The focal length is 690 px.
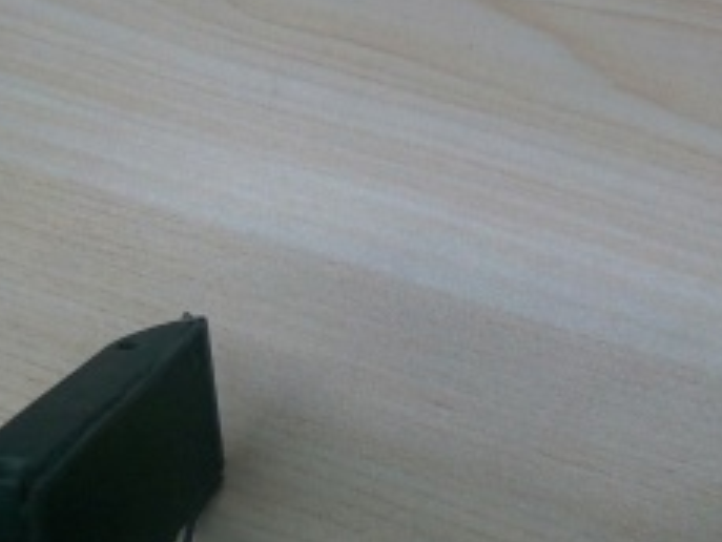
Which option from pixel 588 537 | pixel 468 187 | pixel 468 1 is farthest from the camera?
pixel 468 1

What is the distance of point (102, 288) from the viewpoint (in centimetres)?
12.2

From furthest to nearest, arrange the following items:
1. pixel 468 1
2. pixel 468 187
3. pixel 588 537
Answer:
pixel 468 1 → pixel 468 187 → pixel 588 537

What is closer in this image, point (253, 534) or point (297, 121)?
point (253, 534)

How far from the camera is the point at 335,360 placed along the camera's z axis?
0.110 meters

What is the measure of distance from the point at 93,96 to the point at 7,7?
3.5 centimetres

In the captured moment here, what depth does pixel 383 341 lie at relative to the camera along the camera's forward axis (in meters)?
0.111

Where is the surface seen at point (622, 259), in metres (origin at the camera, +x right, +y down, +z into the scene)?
(0.045, -0.002, 0.112)

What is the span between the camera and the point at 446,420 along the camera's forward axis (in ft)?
0.336

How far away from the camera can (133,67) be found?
0.149m

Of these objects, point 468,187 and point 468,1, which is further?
point 468,1

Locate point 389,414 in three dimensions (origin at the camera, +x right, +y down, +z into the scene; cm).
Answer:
(0.5, 2.2, 10.4)

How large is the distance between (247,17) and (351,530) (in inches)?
4.29

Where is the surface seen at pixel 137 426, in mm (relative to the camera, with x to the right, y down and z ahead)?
(-22, 16, 71)

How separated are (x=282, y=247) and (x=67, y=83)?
0.202ft

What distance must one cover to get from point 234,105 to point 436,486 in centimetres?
8.4

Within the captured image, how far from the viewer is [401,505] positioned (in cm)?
9.7

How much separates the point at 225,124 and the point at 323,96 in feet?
0.064

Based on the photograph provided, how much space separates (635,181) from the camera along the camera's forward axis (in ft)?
0.392

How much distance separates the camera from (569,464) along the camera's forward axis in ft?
0.316

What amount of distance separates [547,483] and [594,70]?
8.3 cm

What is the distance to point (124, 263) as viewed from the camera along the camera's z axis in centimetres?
12.5

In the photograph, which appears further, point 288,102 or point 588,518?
point 288,102
